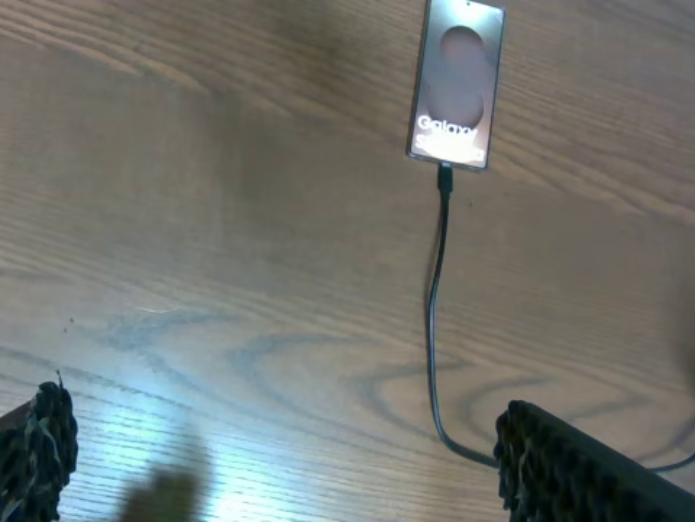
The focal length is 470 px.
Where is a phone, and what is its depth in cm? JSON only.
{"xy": [462, 31], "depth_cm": 44.0}
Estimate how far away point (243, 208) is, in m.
0.404
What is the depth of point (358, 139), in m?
0.425
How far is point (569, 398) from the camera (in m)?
0.444
